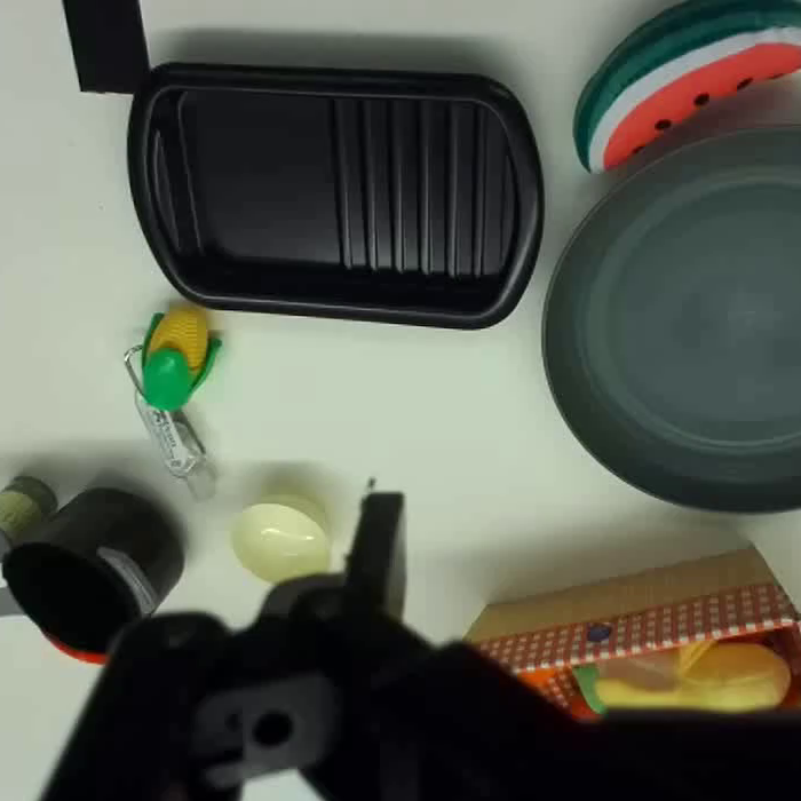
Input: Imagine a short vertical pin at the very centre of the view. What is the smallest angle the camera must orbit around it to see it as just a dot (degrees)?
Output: 33
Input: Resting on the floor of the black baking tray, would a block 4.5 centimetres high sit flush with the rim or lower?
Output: no
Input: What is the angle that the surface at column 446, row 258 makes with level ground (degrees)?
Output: 1
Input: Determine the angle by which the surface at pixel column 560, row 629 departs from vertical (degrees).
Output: 11
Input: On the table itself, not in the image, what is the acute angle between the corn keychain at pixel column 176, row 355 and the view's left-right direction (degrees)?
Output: 82
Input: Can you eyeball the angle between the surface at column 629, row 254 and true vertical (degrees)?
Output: 73
